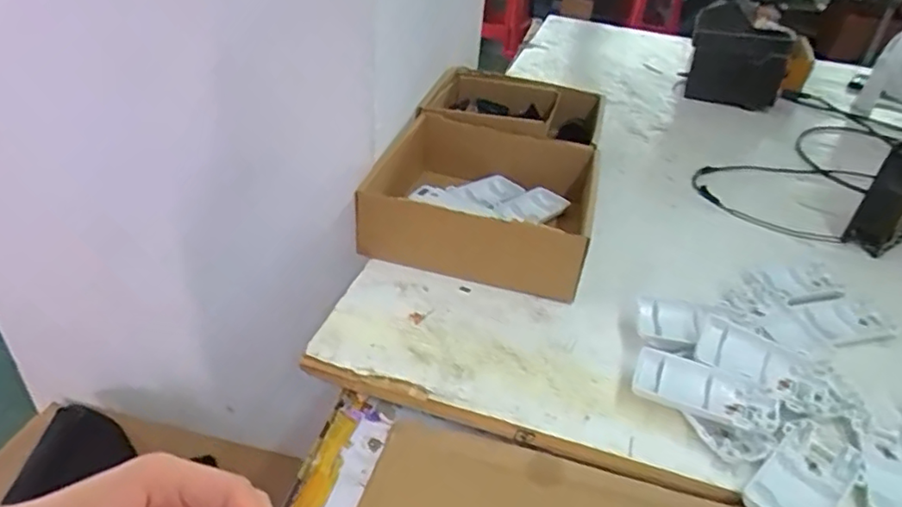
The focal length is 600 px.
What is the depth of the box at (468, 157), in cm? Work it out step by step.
Edges: (355, 190), (589, 242)
True span ≈ 26.5 cm
Apparent span = √((589 − 355)² + (242 − 190)²) = 240 px
Depth = focal length × true span ÷ apparent span = 600 × 26.5 ÷ 240 = 66.2 cm
